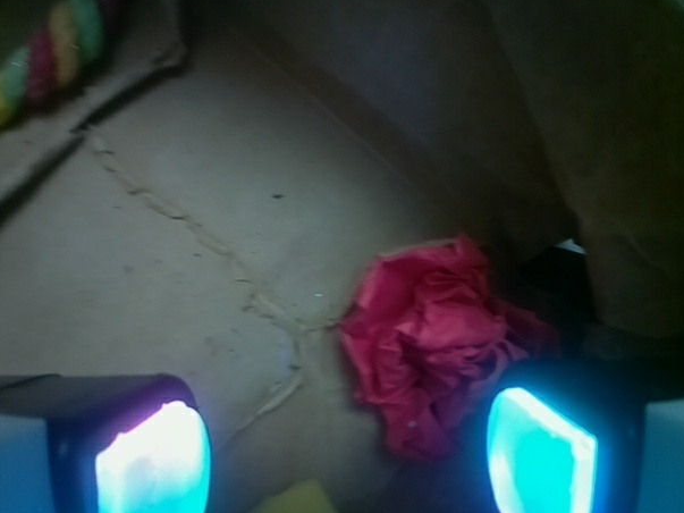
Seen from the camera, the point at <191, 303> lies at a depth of twelve centimetres.
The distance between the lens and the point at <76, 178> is eleven centimetres.
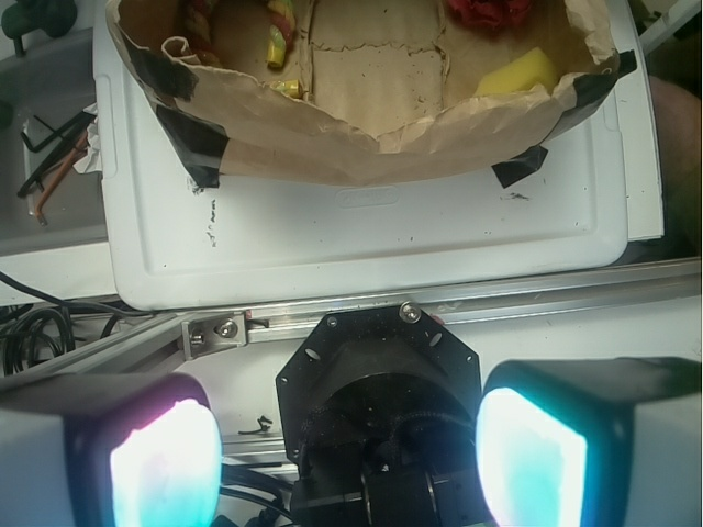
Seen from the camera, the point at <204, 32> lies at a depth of twenty-seven centimetres.
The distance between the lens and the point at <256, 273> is twenty-seven centimetres.
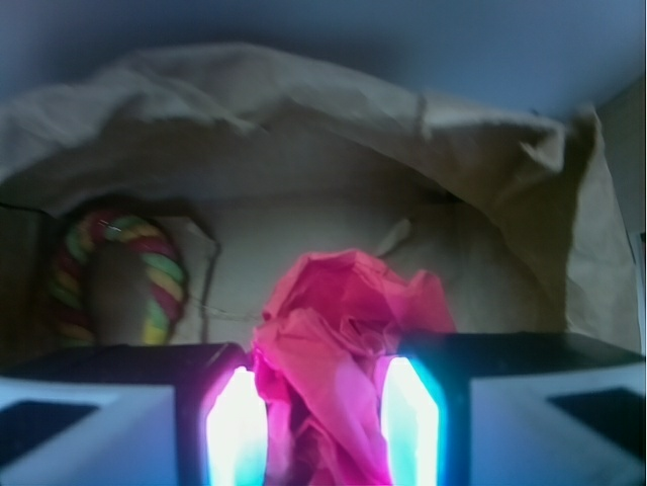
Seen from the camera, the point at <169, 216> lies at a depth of twenty centimetres.
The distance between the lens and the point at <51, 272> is nineteen centimetres.
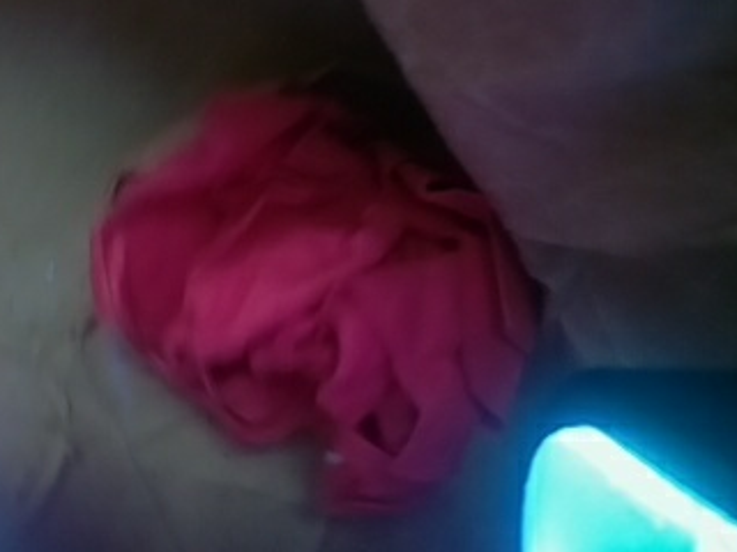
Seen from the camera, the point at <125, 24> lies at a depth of twelve centimetres.
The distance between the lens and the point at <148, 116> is twelve centimetres.
